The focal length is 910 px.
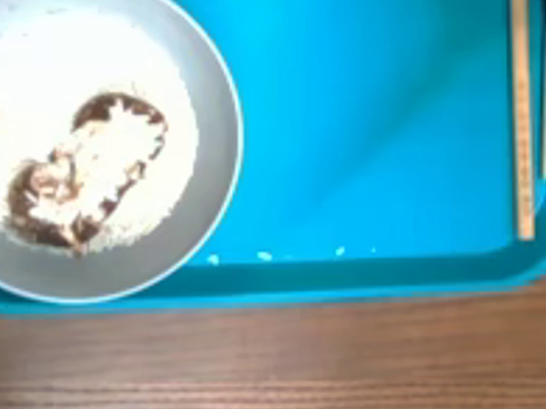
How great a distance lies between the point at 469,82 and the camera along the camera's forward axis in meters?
0.411

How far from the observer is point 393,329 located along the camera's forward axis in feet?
1.373

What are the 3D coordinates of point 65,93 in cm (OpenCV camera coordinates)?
(-8.0, -4.3, 34.7)

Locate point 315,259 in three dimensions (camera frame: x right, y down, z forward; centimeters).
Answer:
(1.8, 2.4, 40.3)

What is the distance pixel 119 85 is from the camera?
350 millimetres

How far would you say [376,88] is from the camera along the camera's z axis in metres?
0.400

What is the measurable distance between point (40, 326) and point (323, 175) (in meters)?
0.136

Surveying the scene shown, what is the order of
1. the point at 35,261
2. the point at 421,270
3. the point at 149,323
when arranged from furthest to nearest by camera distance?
1. the point at 421,270
2. the point at 149,323
3. the point at 35,261

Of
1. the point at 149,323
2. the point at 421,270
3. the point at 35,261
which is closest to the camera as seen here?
the point at 35,261

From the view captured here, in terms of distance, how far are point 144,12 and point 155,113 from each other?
0.039 m

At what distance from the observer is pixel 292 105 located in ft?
1.283

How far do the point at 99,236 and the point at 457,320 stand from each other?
0.573 feet

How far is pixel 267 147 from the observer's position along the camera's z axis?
39.0 centimetres

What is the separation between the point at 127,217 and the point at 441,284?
14.7 centimetres

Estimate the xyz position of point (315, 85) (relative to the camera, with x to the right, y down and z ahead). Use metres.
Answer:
(0.018, -0.051, 0.392)

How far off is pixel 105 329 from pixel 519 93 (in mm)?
212

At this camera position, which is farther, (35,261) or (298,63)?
(298,63)

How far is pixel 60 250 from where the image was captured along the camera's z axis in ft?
1.157

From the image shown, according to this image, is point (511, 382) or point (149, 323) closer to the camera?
point (149, 323)

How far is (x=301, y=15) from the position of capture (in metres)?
0.387

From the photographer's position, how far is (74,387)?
38.3 cm

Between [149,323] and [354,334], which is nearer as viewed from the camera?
[149,323]
